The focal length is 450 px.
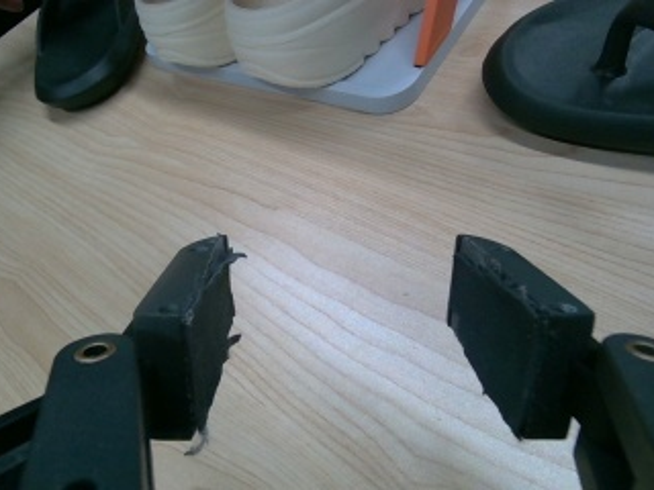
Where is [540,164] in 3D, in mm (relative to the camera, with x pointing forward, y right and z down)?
(219, 103, -39)

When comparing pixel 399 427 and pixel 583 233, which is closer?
pixel 399 427

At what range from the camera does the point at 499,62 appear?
232mm

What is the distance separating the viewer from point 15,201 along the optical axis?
0.31 m

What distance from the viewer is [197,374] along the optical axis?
0.07 meters

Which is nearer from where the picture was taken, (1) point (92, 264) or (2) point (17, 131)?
(1) point (92, 264)

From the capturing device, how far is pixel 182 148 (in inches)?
11.53

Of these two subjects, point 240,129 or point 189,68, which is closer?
point 240,129

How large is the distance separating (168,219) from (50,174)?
0.13m

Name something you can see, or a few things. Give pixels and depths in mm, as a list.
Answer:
- sandal [628,92]: 207 mm

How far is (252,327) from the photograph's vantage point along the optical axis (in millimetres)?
207

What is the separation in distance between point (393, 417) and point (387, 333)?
34mm

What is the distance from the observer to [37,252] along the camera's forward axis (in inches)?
10.71

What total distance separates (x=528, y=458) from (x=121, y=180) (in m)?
0.27

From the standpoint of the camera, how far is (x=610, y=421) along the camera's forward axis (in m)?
0.07

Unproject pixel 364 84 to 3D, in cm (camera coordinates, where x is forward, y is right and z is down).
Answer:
(26.5, 2.2, -9.5)

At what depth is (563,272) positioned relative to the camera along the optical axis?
0.19m

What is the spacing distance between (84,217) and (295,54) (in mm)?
168
